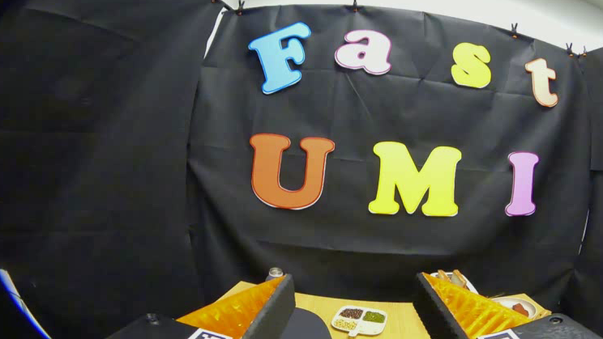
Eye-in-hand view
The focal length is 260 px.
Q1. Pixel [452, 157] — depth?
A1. ~849 millimetres.

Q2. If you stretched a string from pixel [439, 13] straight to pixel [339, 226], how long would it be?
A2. ~1205 millimetres.

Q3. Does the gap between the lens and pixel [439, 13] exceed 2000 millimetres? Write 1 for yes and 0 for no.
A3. 0

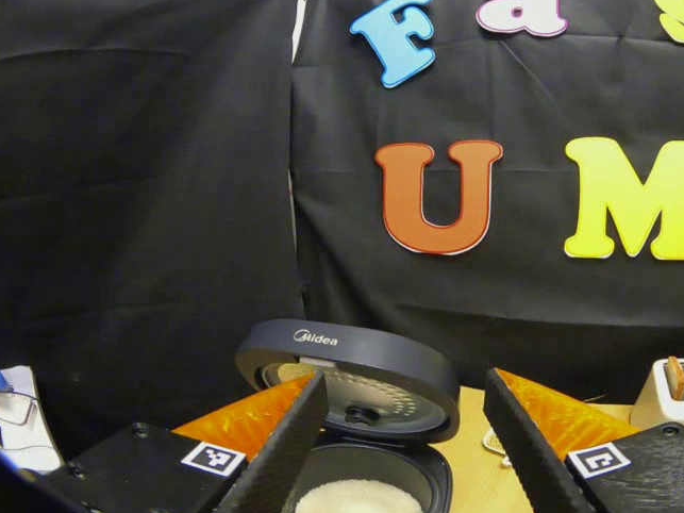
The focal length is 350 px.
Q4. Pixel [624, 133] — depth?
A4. ~485 millimetres.

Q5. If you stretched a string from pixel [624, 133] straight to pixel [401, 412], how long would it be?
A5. ~735 millimetres.

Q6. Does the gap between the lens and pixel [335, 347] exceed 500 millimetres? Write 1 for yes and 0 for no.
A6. 0

